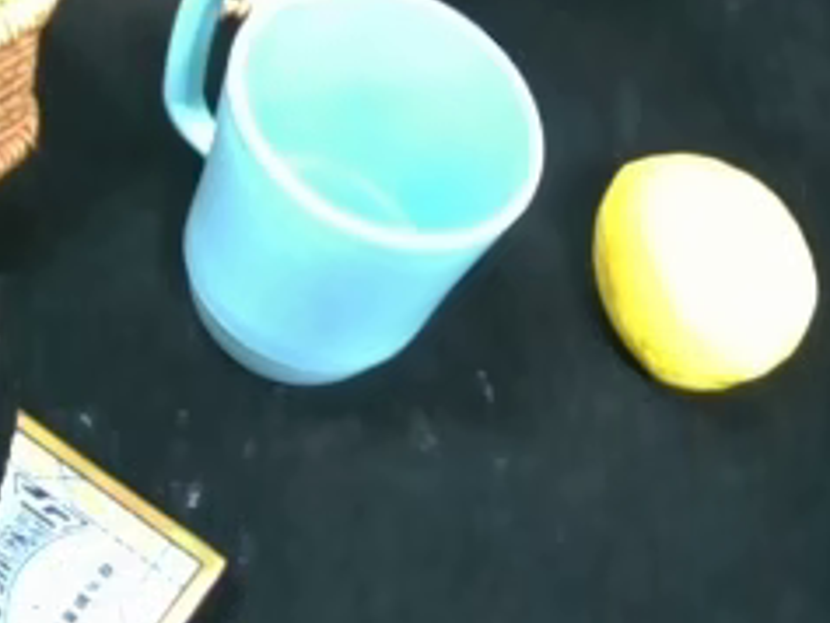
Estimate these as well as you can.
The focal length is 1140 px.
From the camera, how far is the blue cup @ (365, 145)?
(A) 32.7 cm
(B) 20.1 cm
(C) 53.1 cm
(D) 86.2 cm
A
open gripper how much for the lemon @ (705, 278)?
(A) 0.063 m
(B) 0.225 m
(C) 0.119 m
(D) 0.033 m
A
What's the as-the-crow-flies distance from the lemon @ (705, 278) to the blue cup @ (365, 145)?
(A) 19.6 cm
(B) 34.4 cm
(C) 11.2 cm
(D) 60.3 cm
C
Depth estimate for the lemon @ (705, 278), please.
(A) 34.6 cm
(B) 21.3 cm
A
